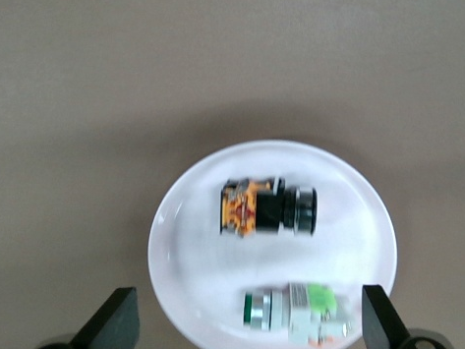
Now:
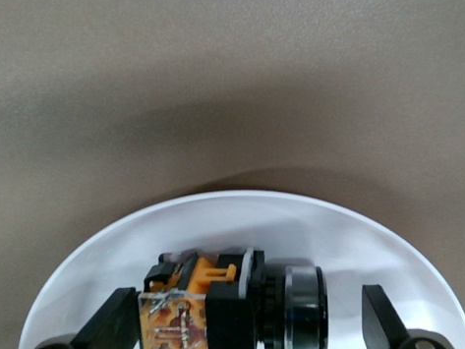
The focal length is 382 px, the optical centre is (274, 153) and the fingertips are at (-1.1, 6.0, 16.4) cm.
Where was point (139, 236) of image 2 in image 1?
[216, 168]
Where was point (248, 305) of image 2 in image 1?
[277, 198]
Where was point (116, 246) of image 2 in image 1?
[203, 174]
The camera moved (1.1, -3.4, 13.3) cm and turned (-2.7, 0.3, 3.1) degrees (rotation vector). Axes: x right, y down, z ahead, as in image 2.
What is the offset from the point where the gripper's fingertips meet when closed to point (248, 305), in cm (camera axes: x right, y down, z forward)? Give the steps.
Match in image 1: (277, 198)
Lens distortion: small
Corrected for the turn = (277, 198) rotated by (2.7, -0.3, -3.1) degrees = (277, 180)
Disparity in y = 180 - 305 = -125 px
Pixels from centre = 180 - 153 = 27 px
Depth = (focal length * move down - pixels from centre * move ahead) / disparity = (382 * (-3.4) - 27 * 13.3) / (-125) = (-1298.8 - 359.1) / (-125) = -1657.9 / (-125) = 13.3 cm
Right of the camera = (x - centre x) * depth / focal length = (248 - 274) * 13.3 / 382 = -0.9 cm
Down from the camera = (y - centre y) * depth / focal length = (305 - 153) * 13.3 / 382 = 5.3 cm
From the fingertips = (right, down, depth) - fingertips = (-0.9, 5.3, 13.3) - (-1.1, 6.0, 16.4) = (0.2, -0.7, -3.1) cm
Would closing now pinch that exact spot? maybe
